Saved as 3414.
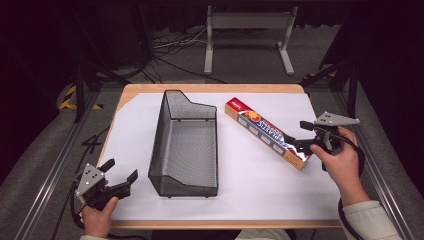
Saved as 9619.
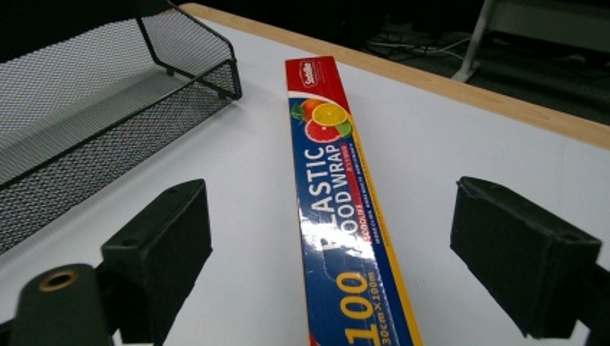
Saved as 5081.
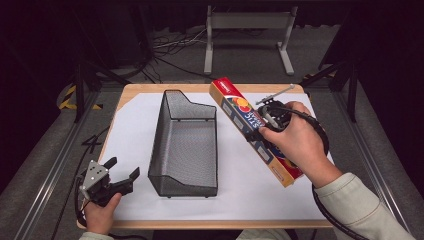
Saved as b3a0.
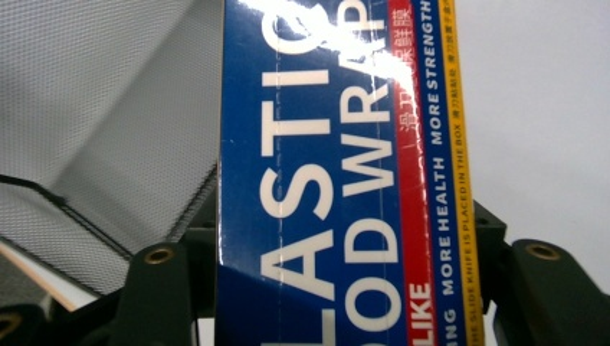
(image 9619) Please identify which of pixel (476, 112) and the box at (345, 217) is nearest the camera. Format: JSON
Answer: {"result": "box at (345, 217)"}
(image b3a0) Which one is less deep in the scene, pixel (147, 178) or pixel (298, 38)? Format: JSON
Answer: {"result": "pixel (298, 38)"}
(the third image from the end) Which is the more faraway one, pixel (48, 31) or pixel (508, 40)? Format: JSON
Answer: {"result": "pixel (508, 40)"}
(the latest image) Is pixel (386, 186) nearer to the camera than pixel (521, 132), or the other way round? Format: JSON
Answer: {"result": "pixel (386, 186)"}
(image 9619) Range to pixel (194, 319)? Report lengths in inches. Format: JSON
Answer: {"result_in": 8.2}
